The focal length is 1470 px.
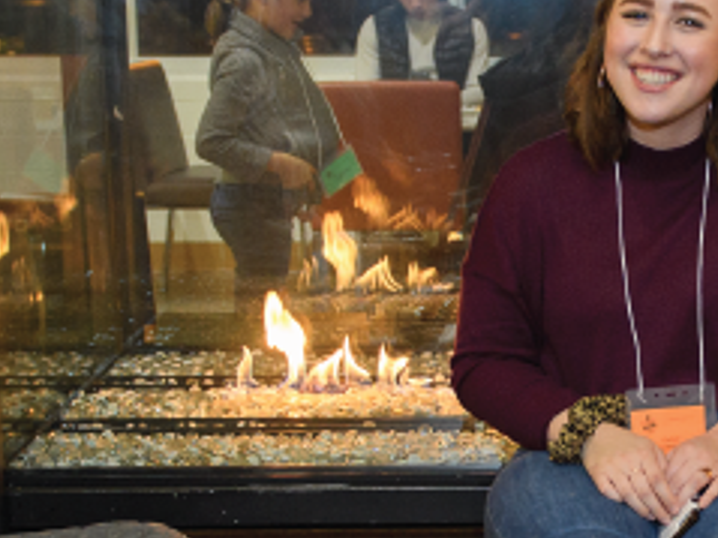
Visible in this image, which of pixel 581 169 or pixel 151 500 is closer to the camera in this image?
pixel 581 169

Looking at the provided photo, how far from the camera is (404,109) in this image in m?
3.88

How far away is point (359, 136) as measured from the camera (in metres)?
3.90

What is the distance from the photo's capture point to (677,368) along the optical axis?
8.90 ft

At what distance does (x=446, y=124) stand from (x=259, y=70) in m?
0.49

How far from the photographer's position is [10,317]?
3767mm

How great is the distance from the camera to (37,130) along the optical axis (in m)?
3.78

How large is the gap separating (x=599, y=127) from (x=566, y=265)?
27cm

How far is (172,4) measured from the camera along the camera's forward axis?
3.88m

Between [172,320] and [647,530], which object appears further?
[172,320]

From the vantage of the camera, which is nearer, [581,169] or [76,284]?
[581,169]

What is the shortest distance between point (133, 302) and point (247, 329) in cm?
29

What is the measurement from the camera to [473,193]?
12.8ft

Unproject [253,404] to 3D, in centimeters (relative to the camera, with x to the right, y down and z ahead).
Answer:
(-26, 35, 397)

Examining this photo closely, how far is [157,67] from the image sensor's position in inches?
154

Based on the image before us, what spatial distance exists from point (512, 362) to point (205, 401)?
1375 millimetres

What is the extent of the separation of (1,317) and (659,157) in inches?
67.6

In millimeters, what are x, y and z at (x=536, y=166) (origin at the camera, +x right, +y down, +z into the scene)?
(337, -196, 2807)

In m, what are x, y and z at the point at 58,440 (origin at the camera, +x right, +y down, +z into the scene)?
(-0.72, 0.43, 3.92)

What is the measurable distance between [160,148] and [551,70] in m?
1.01

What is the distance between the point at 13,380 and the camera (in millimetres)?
3811
